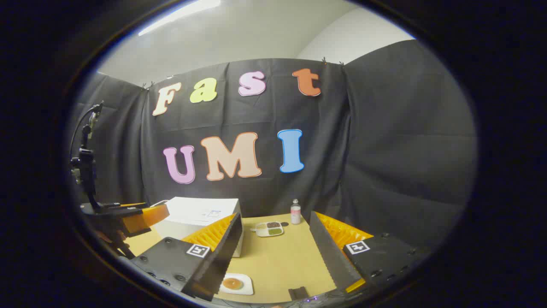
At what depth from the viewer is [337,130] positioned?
2.805ft

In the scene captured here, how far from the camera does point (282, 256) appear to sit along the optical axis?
46.4 cm

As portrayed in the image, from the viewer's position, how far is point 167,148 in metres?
0.799

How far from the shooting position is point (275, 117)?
82.8 cm

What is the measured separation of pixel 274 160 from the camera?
85.6cm

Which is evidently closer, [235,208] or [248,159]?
[235,208]

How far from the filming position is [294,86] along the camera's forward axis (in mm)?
821

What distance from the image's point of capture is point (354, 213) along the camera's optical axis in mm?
760

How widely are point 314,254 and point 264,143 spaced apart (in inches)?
29.86

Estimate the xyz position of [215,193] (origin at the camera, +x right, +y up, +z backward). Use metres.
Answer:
(-0.401, -0.291, -0.845)

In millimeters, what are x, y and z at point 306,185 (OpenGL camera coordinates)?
(222, -220, -883)

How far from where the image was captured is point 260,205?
2.901 ft

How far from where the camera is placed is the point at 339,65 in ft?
2.601

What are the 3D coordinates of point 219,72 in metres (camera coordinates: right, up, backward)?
(-0.407, 0.722, -0.789)

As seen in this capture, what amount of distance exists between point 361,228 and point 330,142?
71.6cm

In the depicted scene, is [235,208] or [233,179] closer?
[235,208]

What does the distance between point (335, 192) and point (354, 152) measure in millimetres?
383

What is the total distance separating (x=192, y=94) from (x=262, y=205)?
1053 millimetres

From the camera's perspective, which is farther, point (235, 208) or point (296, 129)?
point (296, 129)

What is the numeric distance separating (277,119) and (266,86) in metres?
0.291

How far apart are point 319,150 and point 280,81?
59.8 centimetres
